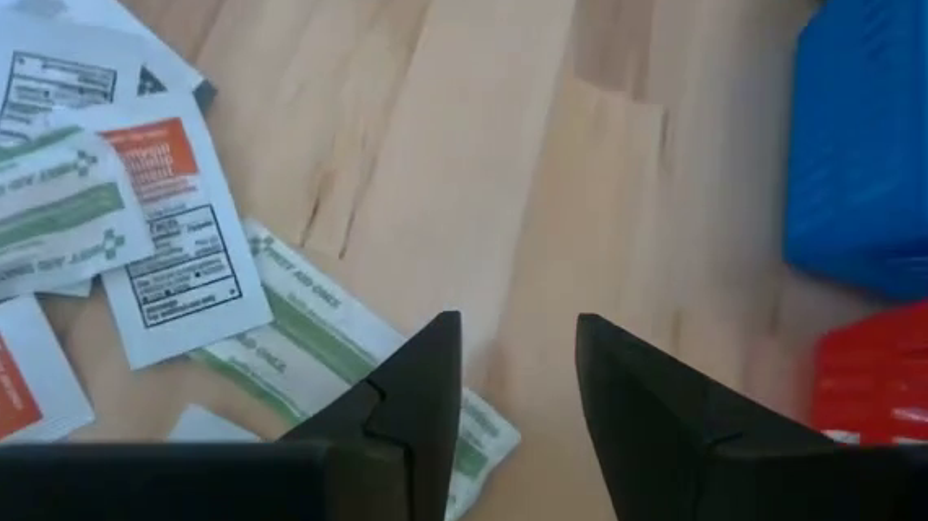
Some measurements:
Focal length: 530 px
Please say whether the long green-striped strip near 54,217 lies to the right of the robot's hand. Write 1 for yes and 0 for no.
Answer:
0
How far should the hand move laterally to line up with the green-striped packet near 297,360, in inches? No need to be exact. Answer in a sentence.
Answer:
Relative to the jaws, the side-to-side position of the green-striped packet near 297,360 is 2 inches to the left.
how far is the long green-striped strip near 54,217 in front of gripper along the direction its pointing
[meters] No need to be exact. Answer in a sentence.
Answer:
The along-axis distance from the fingertips to the long green-striped strip near 54,217 works out to 0.02 meters.
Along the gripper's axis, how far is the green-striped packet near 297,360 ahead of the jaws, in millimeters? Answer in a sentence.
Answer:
In the pointing direction, the distance still to close between the jaws and the green-striped packet near 297,360 is 14 millimeters.
